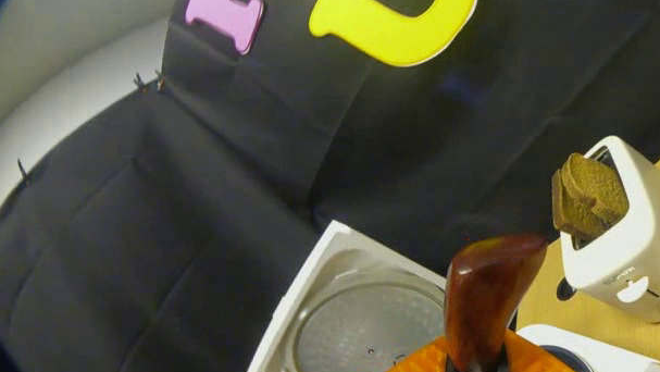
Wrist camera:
For the toaster at [637, 234] versus the wooden spoon at [482, 299], closer to the camera is the wooden spoon.
The distance between the lens and the spot at pixel [505, 70] is 56 centimeters.
The estimated distance from the spot at pixel [396, 26] to the wooden spoon at [482, 299] is 66 centimeters.
Between the spot at pixel [311, 52] and the spot at pixel [396, 26], the nearer to the camera turns out to be the spot at pixel [396, 26].
The depth of the spot at pixel [577, 3] is 41 centimeters.
Measured from the camera, the spot at pixel [339, 190] is 96 centimeters away.
In the comparison between the spot at pixel [594, 116] and the spot at pixel [298, 42], the closer to the camera is the spot at pixel [594, 116].
